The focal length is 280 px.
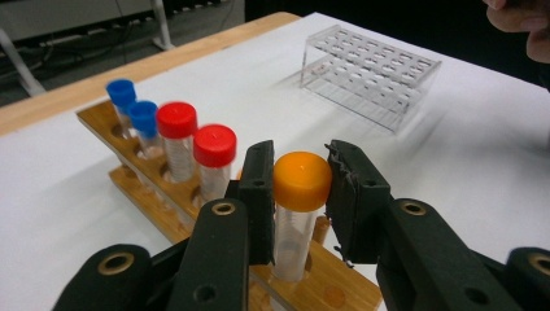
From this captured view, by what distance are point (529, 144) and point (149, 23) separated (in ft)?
7.694

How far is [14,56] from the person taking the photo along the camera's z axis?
1266 mm

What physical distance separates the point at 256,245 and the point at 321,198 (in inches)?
1.02

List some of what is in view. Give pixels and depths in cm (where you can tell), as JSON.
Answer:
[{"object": "clear plastic rack", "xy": [370, 74]}, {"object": "orange-capped tube", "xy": [300, 210], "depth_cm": 9.3}]

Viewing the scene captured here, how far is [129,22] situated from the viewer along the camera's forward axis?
6.593 ft

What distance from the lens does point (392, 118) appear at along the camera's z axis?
0.343 meters

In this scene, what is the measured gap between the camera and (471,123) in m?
0.377

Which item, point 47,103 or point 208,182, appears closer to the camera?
point 208,182

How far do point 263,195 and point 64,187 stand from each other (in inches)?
10.92

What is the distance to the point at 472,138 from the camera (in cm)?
35.6

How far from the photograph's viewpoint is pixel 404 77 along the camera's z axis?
0.319 metres

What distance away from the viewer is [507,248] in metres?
0.248

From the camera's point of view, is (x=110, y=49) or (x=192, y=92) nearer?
(x=192, y=92)

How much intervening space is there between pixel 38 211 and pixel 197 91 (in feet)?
0.748

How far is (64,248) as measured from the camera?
22.5 cm

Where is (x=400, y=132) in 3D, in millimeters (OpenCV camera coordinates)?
(158, -29, 356)

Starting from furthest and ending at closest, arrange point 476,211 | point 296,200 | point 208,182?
1. point 476,211
2. point 208,182
3. point 296,200

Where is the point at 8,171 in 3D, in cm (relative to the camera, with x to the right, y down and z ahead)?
(-26.3, 1.6, 27.6)
